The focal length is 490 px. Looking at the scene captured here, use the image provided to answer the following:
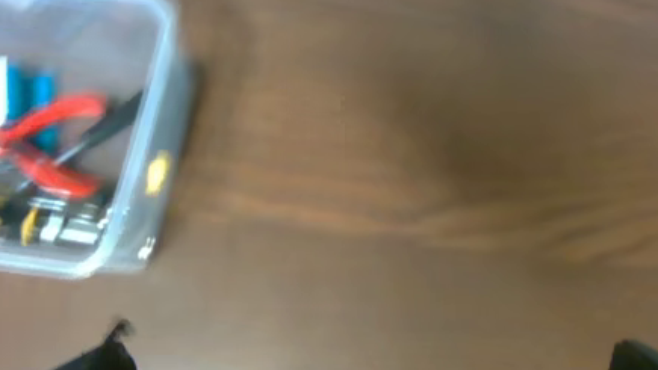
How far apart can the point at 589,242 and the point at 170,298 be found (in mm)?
334

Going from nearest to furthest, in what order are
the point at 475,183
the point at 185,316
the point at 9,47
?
the point at 185,316
the point at 475,183
the point at 9,47

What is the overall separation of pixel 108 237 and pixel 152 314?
10.0 centimetres

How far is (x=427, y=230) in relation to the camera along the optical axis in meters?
0.389

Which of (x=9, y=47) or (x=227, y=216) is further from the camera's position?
(x=9, y=47)

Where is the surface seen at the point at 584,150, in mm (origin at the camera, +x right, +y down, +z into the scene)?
(220, -30, 407)

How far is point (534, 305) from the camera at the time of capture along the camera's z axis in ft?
1.215

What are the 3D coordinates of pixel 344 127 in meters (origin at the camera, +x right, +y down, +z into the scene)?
(0.014, -0.048, 0.415)

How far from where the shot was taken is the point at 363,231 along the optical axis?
389mm

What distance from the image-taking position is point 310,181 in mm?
402

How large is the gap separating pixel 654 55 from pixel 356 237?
325 millimetres

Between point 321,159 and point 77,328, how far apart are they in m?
0.222

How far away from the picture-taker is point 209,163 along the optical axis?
1.338 feet

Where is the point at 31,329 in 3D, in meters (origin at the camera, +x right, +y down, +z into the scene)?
(-0.218, 0.107, 0.372)

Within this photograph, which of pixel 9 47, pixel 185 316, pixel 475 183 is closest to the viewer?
pixel 185 316

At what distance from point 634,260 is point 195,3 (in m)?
0.435

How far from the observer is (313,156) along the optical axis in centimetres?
40.8

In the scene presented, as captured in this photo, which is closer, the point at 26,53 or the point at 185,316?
the point at 185,316

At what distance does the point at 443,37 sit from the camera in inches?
17.26

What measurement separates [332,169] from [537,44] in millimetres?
222

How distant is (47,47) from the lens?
0.419 m

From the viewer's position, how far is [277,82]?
1.403 ft

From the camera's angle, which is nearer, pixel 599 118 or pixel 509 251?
pixel 509 251
